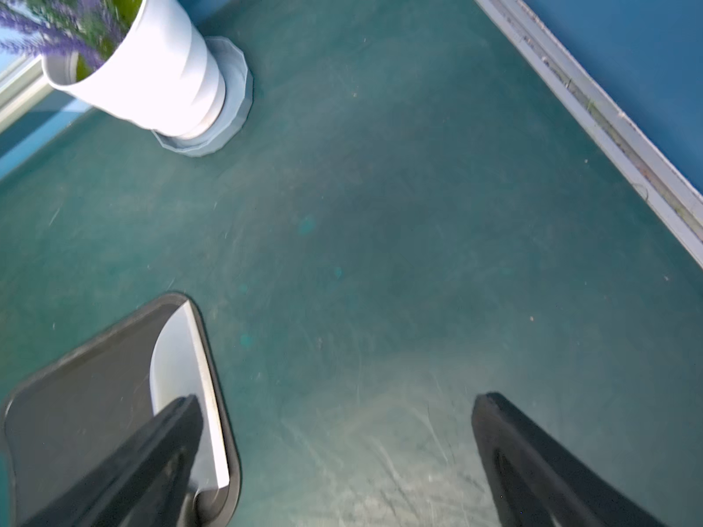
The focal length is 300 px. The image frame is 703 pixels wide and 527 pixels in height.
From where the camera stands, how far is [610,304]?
0.224 m

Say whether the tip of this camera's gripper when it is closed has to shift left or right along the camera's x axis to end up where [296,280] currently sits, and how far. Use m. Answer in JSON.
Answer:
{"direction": "left", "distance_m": 0.050}

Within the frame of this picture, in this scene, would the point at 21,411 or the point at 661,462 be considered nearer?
the point at 661,462

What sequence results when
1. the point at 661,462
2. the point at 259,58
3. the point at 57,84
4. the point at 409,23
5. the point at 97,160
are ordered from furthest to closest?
the point at 97,160, the point at 259,58, the point at 409,23, the point at 57,84, the point at 661,462

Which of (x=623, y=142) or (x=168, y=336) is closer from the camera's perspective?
(x=623, y=142)

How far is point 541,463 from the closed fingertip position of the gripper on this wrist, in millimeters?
52

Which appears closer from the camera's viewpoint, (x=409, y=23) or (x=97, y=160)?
(x=409, y=23)

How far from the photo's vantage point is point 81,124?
0.390m

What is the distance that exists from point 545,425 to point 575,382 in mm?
34

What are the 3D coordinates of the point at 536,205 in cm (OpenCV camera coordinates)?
(14.5, -4.3, 24.6)

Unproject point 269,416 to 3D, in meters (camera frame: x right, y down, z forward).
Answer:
(-0.074, 0.126, 0.258)

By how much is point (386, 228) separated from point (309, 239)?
0.073 m

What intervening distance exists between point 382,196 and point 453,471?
0.209 m

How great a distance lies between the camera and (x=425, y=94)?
11.20 inches

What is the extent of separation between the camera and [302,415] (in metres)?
0.252

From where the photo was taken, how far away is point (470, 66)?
28.0 cm

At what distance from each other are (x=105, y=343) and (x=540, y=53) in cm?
50.9

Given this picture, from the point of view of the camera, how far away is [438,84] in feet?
0.930

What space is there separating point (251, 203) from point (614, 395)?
0.326 metres

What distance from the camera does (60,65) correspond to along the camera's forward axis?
0.813ft

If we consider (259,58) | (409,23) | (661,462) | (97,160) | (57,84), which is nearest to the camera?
(661,462)

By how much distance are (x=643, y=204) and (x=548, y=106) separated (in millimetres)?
99

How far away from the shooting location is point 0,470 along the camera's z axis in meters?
0.307

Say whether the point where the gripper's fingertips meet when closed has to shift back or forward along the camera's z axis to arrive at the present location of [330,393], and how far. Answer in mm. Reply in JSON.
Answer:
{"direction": "forward", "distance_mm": 155}

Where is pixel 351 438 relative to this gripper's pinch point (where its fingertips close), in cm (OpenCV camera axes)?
(0.2, 8.2, 14.6)

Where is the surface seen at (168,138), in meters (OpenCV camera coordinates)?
(-0.217, -0.137, 0.329)

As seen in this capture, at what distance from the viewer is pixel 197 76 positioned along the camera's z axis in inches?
10.67
